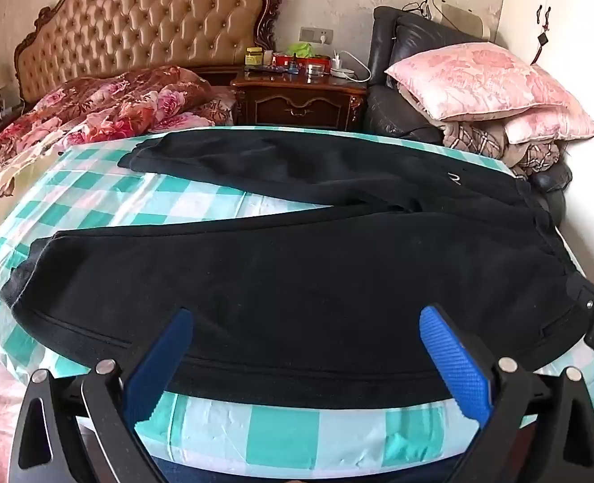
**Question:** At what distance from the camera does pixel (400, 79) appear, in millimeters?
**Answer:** ~900 millimeters

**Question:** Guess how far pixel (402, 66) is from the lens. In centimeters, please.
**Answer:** ~88.6 centimeters

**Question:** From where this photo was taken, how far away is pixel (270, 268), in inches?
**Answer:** ~11.9 inches

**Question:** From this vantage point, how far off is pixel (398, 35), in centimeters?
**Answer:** ~96.0 centimeters

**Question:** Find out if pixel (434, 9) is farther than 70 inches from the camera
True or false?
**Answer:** false

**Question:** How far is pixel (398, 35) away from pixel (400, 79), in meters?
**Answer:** ~0.332 meters

